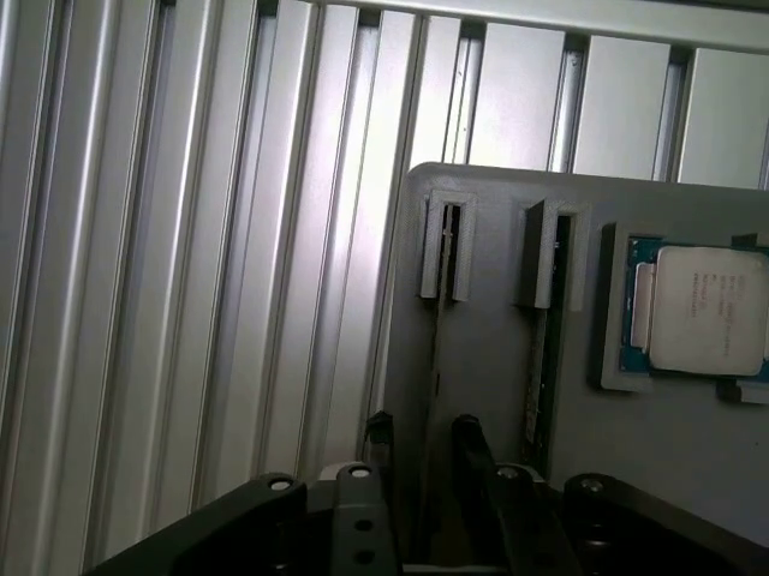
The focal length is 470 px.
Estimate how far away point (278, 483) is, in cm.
10.1
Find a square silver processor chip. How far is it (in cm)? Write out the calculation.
Position in the image: (711, 291)
Opposite edges: (704, 374), (716, 248)
Apparent size = sqrt((716 - 704)^2 + (374 - 248)^2) = 127 px
Actual size: about 4.2 cm
Depth = focal length * actual size / apparent size = 470 * 4.2 / 127 = 15.5 cm
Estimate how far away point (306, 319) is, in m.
0.187
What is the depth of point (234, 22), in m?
0.189
